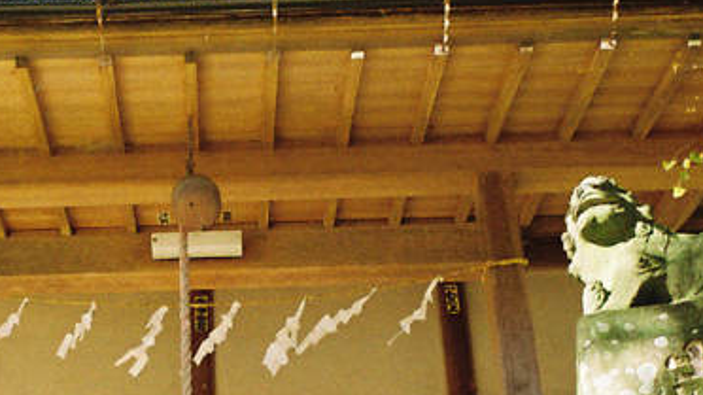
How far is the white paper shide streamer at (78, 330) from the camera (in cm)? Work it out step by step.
Edge pixels: (96, 306), (58, 357)
True size ≈ 40.4 cm
Size in pixels = √((96 − 58)² + (357 − 306)²) = 64 px
Focal length ≈ 1310 px
Distance = focal length × true size / size in pixels = 1310 × 40.4 / 64 = 826.9 cm
